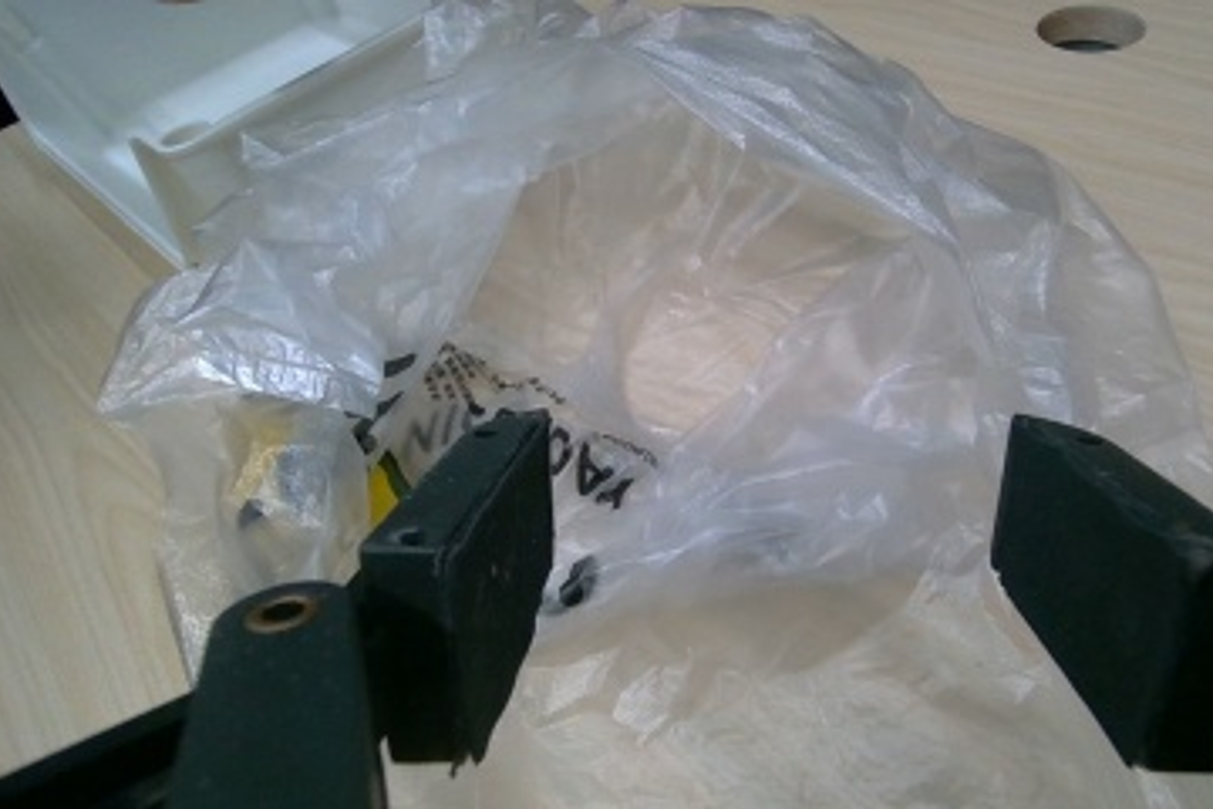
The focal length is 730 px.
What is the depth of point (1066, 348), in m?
0.201
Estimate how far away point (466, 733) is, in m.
0.071
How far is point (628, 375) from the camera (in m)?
0.257
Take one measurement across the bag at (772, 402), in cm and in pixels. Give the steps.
Actual span ≈ 29.4 cm
Opposite edges: (102, 402), (1194, 402)
Span in the image = 1194 - 102 = 1092 px
